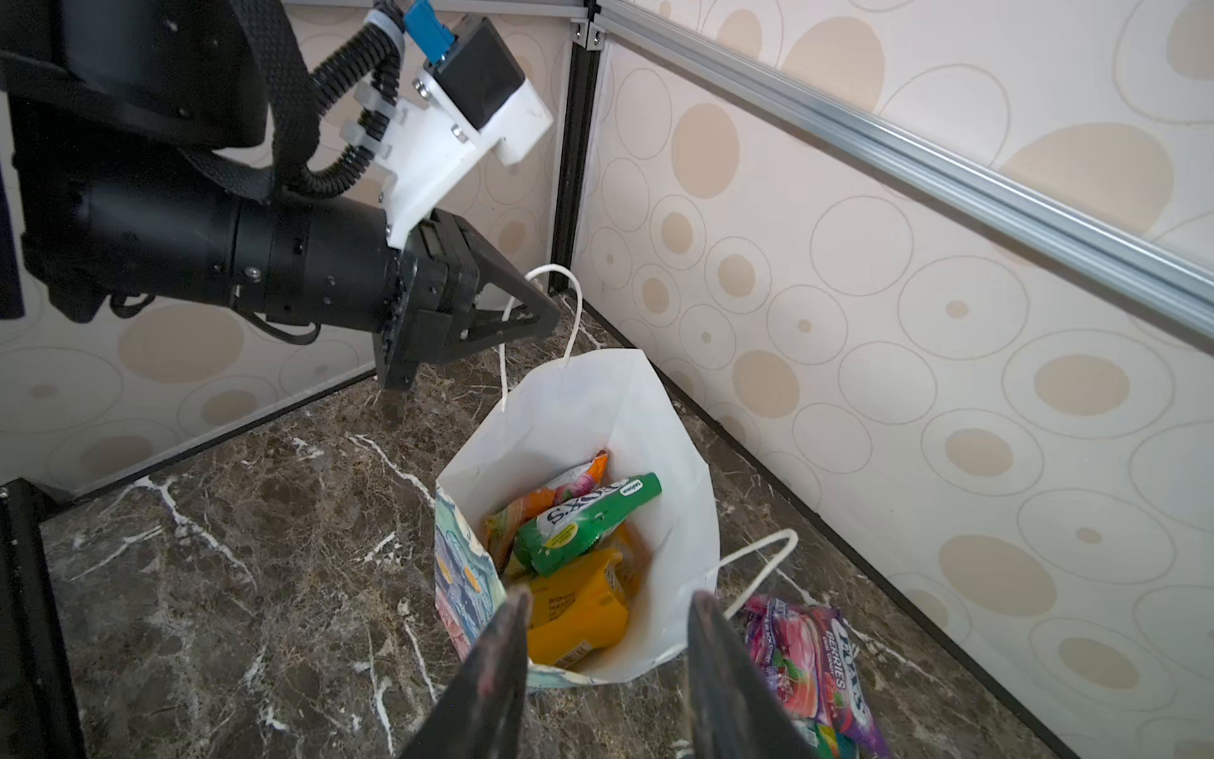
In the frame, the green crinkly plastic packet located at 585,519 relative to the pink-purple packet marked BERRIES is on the left.
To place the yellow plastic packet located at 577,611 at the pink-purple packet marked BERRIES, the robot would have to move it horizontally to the right in the image.
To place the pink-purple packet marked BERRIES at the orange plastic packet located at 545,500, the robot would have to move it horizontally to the left in the image.
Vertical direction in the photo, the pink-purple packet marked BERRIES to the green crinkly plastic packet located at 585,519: up.
